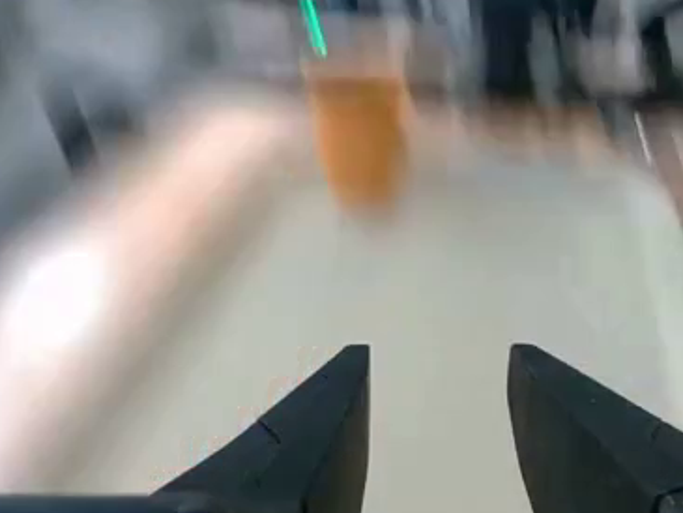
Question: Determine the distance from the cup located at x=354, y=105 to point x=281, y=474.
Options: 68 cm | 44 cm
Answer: 44 cm

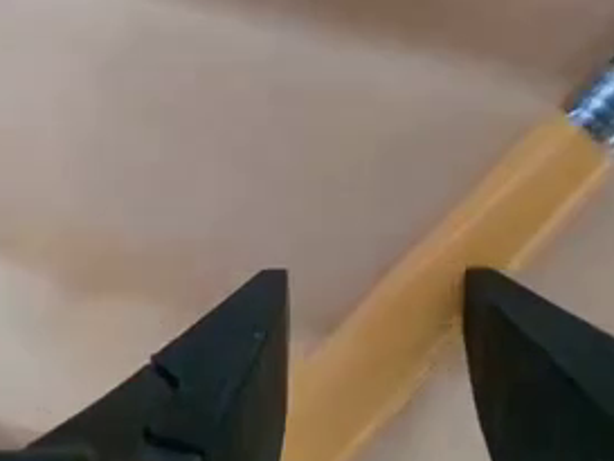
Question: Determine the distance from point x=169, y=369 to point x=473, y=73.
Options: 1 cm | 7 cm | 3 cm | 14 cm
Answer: 7 cm

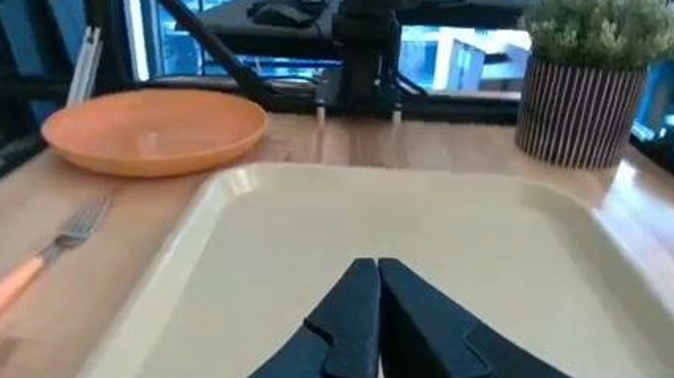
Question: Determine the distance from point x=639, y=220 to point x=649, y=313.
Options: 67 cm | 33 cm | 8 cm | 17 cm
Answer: 17 cm

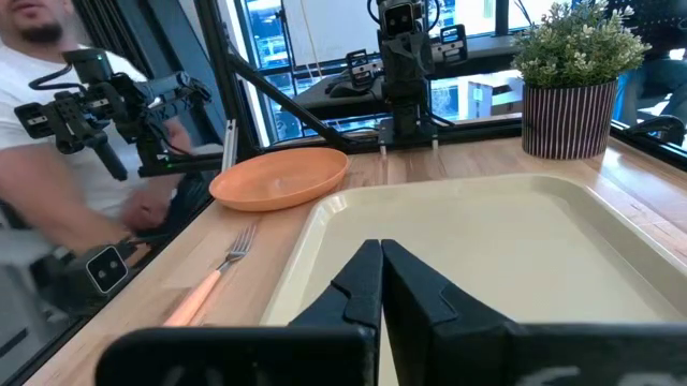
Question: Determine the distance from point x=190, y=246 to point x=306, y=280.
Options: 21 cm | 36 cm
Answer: 21 cm

